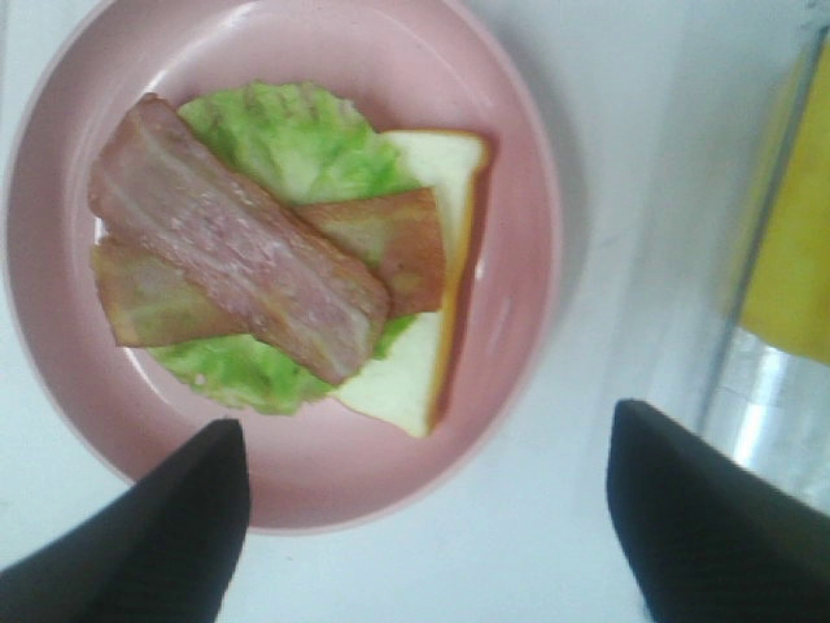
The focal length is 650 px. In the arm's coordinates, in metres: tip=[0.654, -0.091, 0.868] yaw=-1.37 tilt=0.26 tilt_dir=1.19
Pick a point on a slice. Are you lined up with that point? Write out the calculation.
Slice: at (398, 388)
Where the gripper would land: (481, 301)
Gap right in the picture ≈ -0.026 m
Gap up in the picture ≈ -0.029 m
Picture right, in the arm's axes = (cos(yaw), sin(yaw)) = (cos(-1.37), sin(-1.37)) = (0.199, -0.980)
Picture up, in the arm's axes = (-sin(yaw), cos(yaw)) = (0.980, 0.199)
Move = gap right × picture right + gap up × picture up = -0.026 × (0.199, -0.980) + (-0.029) × (0.980, 0.199) = (-0.034, 0.020) m
New position = tip + move = (0.654, -0.091) + (-0.034, 0.020) = (0.620, -0.071) m
Distance to move = √((-0.034)² + 0.020²) = 0.039 m
Lined up (within 0.02 m)? 0.039 ≥ 0.02, so no
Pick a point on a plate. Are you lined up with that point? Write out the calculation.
Plate: at (416, 64)
Where the gripper would land: (481, 301)
Gap right in the picture ≈ -0.027 m
Gap up in the picture ≈ 0.084 m
Picture right, in the arm's axes = (cos(yaw), sin(yaw)) = (cos(-1.37), sin(-1.37)) = (0.199, -0.980)
Picture up, in the arm's axes = (-sin(yaw), cos(yaw)) = (0.980, 0.199)
Move = gap right × picture right + gap up × picture up = -0.027 × (0.199, -0.980) + 0.084 × (0.980, 0.199) = (0.077, 0.043) m
New position = tip + move = (0.654, -0.091) + (0.077, 0.043) = (0.731, -0.048) m
Distance to move = √(0.077² + 0.043²) = 0.088 m
Lined up (within 0.02 m)? 0.088 ≥ 0.02, so no
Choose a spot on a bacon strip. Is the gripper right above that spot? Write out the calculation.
Bacon strip: at (162, 194)
Where the gripper would land: (481, 301)
Gap right in the picture ≈ -0.110 m
Gap up in the picture ≈ 0.038 m
Picture right, in the arm's axes = (cos(yaw), sin(yaw)) = (cos(-1.37), sin(-1.37)) = (0.199, -0.980)
Picture up, in the arm's axes = (-sin(yaw), cos(yaw)) = (0.980, 0.199)
Move = gap right × picture right + gap up × picture up = -0.110 × (0.199, -0.980) + 0.038 × (0.980, 0.199) = (0.015, 0.115) m
New position = tip + move = (0.654, -0.091) + (0.015, 0.115) = (0.669, 0.024) m
Distance to move = √(0.015² + 0.115²) = 0.116 m
Lined up (within 0.02 m)? 0.116 ≥ 0.02, so no
